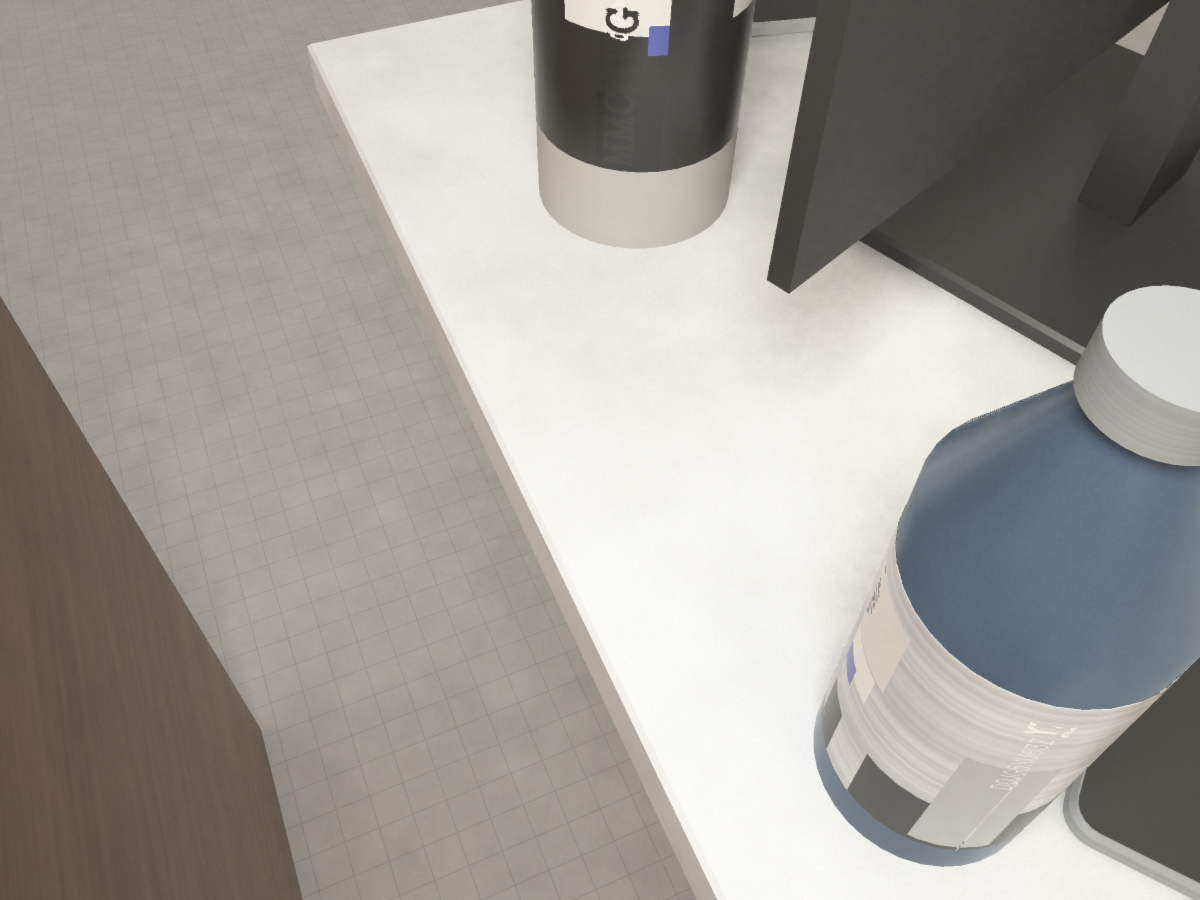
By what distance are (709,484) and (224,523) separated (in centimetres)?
100.2

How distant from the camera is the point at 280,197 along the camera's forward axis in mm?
1624

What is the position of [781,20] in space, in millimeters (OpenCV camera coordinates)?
(98, -232, 553)

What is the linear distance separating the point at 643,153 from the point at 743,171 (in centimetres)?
9.0

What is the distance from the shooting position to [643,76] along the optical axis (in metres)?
0.382

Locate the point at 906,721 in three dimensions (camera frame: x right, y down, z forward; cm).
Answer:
(7.2, 6.4, 24.0)

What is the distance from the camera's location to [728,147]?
0.433 m

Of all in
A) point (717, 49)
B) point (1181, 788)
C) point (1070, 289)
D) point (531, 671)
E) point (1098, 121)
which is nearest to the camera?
point (1181, 788)

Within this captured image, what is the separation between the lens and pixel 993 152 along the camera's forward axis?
0.478m

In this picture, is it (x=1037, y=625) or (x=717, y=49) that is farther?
(x=717, y=49)

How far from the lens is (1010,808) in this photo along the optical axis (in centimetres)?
25.0

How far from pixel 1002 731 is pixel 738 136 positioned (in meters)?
0.353

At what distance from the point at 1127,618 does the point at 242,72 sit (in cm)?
194.7

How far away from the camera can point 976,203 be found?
455 mm

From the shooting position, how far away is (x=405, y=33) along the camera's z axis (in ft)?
1.819

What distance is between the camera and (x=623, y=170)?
416 millimetres

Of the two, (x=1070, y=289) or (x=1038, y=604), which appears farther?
(x=1070, y=289)

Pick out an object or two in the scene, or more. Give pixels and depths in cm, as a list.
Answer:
- bottle (1027, 598): 19.2 cm
